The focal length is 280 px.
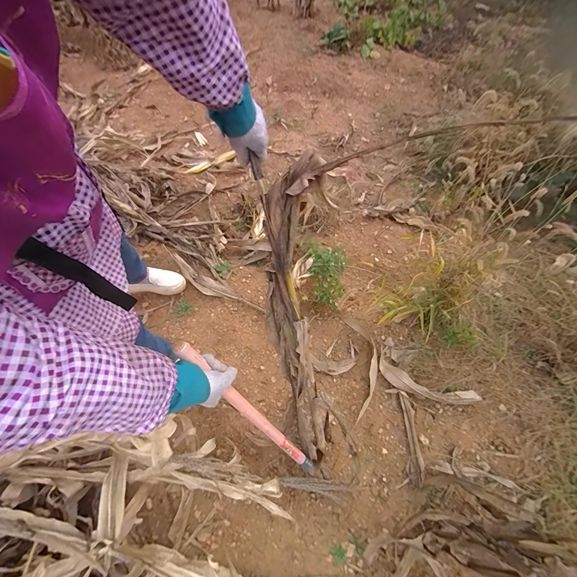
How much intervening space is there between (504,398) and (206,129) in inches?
86.20

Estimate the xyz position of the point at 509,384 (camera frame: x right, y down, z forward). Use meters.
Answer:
(0.811, 0.353, 1.021)

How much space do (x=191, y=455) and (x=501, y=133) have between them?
1722mm

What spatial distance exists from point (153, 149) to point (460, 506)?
2.238 meters

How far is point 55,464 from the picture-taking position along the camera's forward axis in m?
0.838

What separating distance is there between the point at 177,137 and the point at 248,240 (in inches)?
43.62

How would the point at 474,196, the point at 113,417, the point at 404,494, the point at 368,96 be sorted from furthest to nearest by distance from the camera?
the point at 368,96, the point at 474,196, the point at 404,494, the point at 113,417

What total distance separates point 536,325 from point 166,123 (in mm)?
2481

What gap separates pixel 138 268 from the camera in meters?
1.015

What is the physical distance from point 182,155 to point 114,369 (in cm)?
178.9

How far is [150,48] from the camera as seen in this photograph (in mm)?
339

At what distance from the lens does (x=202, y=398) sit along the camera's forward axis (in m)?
0.464

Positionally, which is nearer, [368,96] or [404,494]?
[404,494]

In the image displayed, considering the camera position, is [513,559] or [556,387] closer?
[513,559]

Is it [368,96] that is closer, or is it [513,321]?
[513,321]

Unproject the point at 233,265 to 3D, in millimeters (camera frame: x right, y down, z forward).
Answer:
(-255, -105, 1285)

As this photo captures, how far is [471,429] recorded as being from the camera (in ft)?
3.140

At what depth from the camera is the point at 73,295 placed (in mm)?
508

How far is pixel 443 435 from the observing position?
938 mm

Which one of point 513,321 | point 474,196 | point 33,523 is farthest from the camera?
point 474,196

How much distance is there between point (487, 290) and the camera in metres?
0.820

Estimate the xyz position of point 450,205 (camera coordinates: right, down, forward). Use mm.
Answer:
(777, -396, 1330)

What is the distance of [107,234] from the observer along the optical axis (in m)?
0.590
